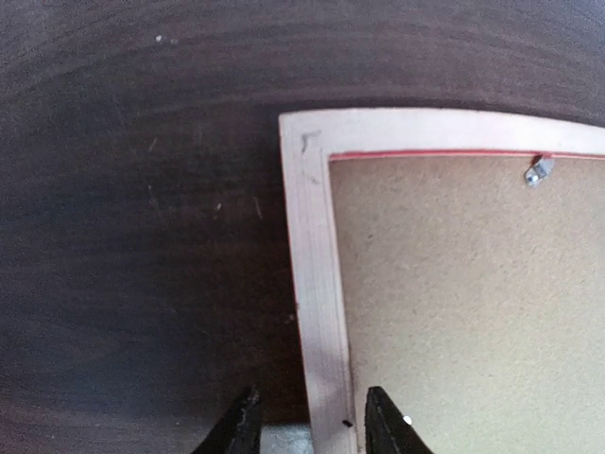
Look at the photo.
Looking at this photo, what's the depth of point (x=73, y=146)? Answer in a sentence. The distance between the lens and point (x=73, y=146) is 11.3 centimeters.
Estimate how far from the lens point (x=323, y=42) is. Answer in a sentence. Looking through the camera, point (x=323, y=42) is about 12.5 centimeters away.
Can you tell how far point (x=466, y=176) is from the camera? Answer in a sentence. The camera is separated from point (x=466, y=176) by 11.6 centimeters.
